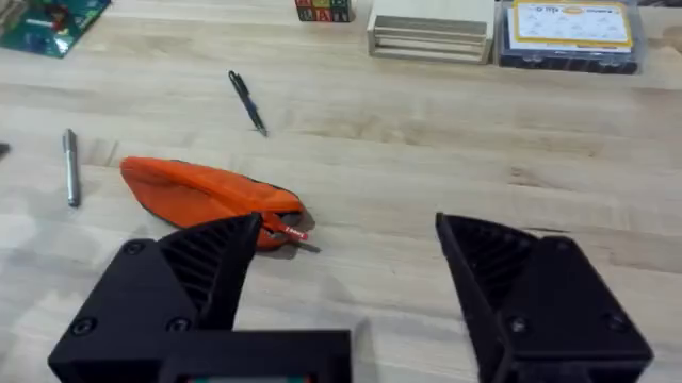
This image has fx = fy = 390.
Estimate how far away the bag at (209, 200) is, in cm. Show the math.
Actual size: about 22.5 cm
Opposite edges: (122, 176), (295, 224)
Size in the image = sqrt((295 - 122)^2 + (224 - 176)^2) = 180 px
Depth = focal length * actual size / size in the image = 390 * 22.5 / 180 = 48.8 cm
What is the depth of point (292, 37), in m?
0.668
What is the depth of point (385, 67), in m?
0.618
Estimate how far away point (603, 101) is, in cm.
55.2
